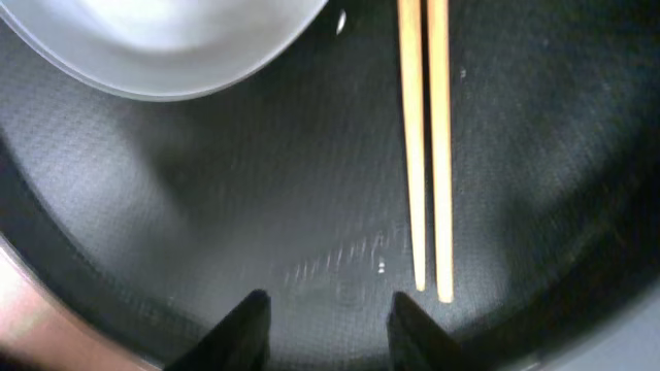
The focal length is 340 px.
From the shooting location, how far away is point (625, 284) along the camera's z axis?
123mm

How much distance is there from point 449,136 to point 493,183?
2.8cm

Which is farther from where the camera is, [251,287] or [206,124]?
[251,287]

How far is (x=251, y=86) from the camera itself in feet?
0.499

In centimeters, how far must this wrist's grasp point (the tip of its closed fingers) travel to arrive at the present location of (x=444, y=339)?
3.8

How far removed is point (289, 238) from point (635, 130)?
5.88 inches

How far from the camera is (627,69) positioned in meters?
0.117

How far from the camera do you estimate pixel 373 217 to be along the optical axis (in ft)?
0.514

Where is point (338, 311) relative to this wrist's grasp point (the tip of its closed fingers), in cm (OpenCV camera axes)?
(0.6, 3.3, 8.3)

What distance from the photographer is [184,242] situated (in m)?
0.189

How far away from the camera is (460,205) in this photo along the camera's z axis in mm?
146

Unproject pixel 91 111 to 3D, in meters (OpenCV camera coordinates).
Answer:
(-0.125, -0.039, 0.176)

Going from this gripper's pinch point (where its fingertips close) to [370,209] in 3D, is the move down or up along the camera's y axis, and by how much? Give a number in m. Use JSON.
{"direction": "up", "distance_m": 0.023}

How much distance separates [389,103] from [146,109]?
121mm

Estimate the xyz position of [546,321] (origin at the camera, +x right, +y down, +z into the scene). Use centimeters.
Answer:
(9.4, 5.9, 14.3)

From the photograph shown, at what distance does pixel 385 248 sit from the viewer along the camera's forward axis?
0.160 meters

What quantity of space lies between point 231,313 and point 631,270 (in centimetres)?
14.1

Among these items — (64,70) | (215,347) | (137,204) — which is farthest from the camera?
(137,204)

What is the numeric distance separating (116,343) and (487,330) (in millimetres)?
207

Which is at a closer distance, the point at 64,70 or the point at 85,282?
the point at 64,70

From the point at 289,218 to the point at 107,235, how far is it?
0.119 metres

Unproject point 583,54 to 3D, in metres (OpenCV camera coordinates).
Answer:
(0.092, -0.047, 0.119)

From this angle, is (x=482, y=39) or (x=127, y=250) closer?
(x=482, y=39)

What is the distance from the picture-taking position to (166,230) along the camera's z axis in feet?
0.620

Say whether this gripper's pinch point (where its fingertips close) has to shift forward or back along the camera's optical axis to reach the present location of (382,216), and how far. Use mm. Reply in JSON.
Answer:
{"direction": "forward", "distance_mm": 61}

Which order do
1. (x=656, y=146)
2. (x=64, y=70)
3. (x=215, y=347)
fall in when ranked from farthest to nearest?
(x=64, y=70), (x=656, y=146), (x=215, y=347)

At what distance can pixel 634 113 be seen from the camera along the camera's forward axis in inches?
4.75
